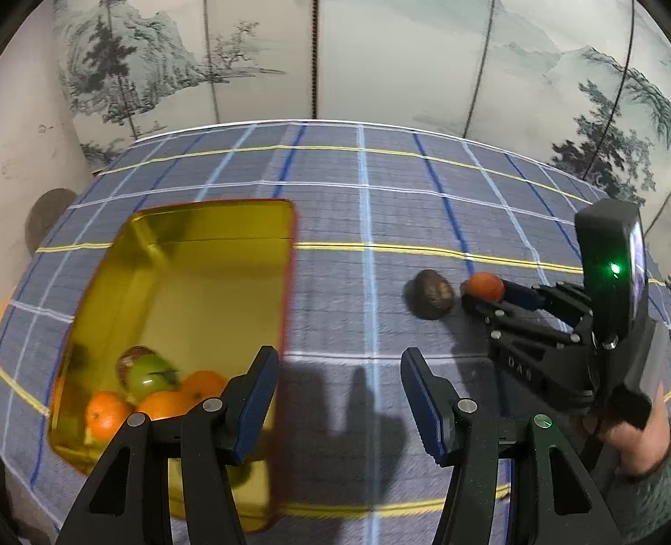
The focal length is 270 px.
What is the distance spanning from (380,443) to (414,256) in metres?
0.170

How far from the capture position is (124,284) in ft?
0.676

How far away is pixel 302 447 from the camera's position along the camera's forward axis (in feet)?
0.480

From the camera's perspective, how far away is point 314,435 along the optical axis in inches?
5.98

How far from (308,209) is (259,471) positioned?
25.2 centimetres

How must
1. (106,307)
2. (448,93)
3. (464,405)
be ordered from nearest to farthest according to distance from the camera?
(464,405)
(106,307)
(448,93)

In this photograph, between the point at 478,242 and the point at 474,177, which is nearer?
the point at 478,242

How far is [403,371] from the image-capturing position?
10.8 cm

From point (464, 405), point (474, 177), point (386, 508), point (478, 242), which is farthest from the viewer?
point (474, 177)

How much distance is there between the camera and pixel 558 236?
29.5 centimetres

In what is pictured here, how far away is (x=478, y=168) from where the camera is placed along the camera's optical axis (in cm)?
39.0

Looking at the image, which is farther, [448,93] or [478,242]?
[448,93]

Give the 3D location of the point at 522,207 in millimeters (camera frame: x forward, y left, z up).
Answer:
(328, -278, 100)

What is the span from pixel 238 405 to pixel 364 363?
0.411 ft

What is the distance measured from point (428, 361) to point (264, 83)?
0.956m

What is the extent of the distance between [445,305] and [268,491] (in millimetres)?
172

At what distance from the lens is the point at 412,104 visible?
0.704m

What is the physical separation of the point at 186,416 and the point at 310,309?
0.496 ft

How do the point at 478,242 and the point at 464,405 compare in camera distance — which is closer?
the point at 464,405

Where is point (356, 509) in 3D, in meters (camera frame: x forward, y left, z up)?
(0.120, -0.013, -0.146)

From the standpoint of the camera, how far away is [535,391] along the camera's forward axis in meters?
0.110

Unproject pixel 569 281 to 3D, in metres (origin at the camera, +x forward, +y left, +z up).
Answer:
(0.241, -0.287, -0.008)

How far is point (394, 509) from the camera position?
0.119 meters
